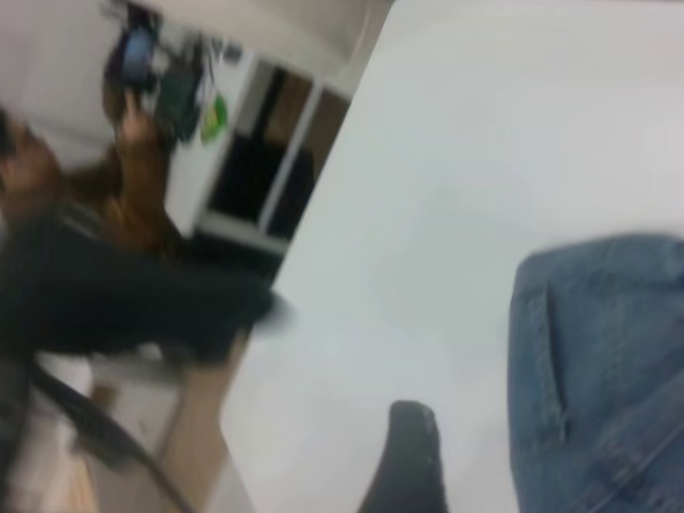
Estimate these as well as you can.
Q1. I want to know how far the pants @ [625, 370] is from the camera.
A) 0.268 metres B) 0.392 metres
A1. B

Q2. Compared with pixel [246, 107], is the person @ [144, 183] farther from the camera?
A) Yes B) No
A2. A

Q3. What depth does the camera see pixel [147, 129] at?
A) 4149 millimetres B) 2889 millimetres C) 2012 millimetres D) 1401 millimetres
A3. C

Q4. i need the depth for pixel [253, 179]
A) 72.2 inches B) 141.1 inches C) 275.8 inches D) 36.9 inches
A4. A

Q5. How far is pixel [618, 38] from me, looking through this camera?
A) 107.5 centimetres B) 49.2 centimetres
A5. B

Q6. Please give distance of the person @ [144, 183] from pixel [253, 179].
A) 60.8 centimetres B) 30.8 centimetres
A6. B

